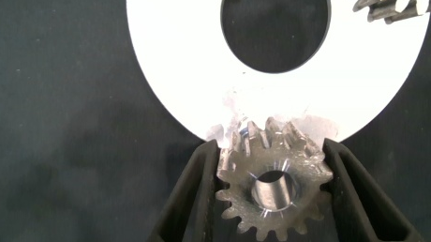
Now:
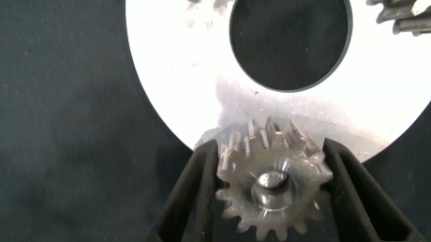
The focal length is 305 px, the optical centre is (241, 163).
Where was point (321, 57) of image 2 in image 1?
[305, 43]
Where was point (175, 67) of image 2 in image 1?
[173, 52]
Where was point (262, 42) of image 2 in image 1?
[252, 30]
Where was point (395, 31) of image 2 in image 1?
[370, 19]
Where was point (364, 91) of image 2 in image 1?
[345, 74]
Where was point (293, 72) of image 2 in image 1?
[280, 57]
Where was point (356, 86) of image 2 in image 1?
[337, 69]
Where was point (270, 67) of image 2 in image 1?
[259, 52]
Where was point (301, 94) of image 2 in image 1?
[286, 76]
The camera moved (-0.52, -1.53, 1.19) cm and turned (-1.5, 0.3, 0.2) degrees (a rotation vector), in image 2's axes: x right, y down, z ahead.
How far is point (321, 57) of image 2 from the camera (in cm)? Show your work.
In image 1: (305, 43)
Lens distortion: small
Corrected for the turn = (305, 43) rotated by (1.5, -0.3, -0.2) degrees = (304, 34)
Shift in y = 34 - 57 = -23 px
Pixels from centre = 34 - 163 = -129 px
Depth = (focal length * move down - pixels from centre * move ahead) / shift = (305 * (-1.53) - (-129) * 1.19) / (-23) = (-466.65 - (-153.51)) / (-23) = -313.14 / (-23) = 13.6 cm
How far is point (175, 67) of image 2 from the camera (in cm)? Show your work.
In image 1: (173, 52)
Lens distortion: small
Corrected for the turn = (173, 52) rotated by (1.5, -0.3, -0.2) degrees = (170, 43)
Shift in y = 43 - 67 = -24 px
Pixels from centre = 43 - 163 = -120 px
Depth = (focal length * move down - pixels from centre * move ahead) / shift = (305 * (-1.53) - (-120) * 1.19) / (-24) = (-466.65 - (-142.8)) / (-24) = -323.85 / (-24) = 13.5 cm
